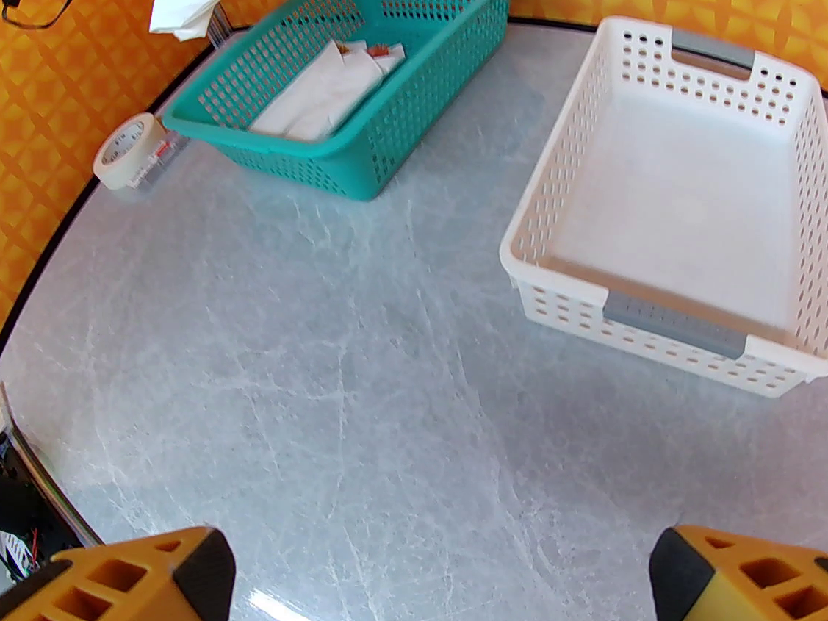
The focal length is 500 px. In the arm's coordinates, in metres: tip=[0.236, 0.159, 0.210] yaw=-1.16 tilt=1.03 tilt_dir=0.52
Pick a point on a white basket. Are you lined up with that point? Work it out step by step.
White basket: at (675, 230)
Going straight down, the gripper lands at: (504, 562)
Gap right in the picture ≈ 0.151 m
Gap up in the picture ≈ 0.219 m
Picture right, in the arm's axes = (cos(yaw), sin(yaw)) = (cos(-1.16), sin(-1.16)) = (0.399, -0.917)
Picture up, in the arm's axes = (-sin(yaw), cos(yaw)) = (0.917, 0.399)
Move = gap right · picture right + gap up · picture up = 0.151 · (0.399, -0.917) + 0.219 · (0.917, 0.399) = (0.261, -0.051) m
Goal = tip + move = (0.236, 0.159) + (0.261, -0.051) = (0.497, 0.108) m
Distance to move = √(0.261² + (-0.051)²) = 0.266 m
Lined up (within 0.02 m)? 0.266 ≥ 0.02, so no
